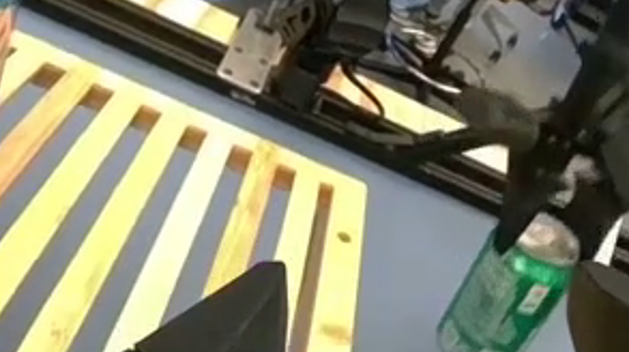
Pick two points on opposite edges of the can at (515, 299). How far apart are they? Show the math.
Physical span ≈ 6.4 cm
Opposite edges: (470, 269), (547, 320)
Span in the image = sqrt((547 - 470)^2 + (320 - 269)^2) = 92 px
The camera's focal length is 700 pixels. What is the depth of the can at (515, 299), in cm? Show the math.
Depth = focal length * physical span / span in the image = 700 * 6.4 / 92 = 48.7 cm
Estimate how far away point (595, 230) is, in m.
0.463
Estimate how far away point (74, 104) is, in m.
0.350
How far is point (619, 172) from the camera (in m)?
0.423
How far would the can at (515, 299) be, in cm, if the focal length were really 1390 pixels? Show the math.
Depth = focal length * physical span / span in the image = 1390 * 6.4 / 92 = 96.7 cm
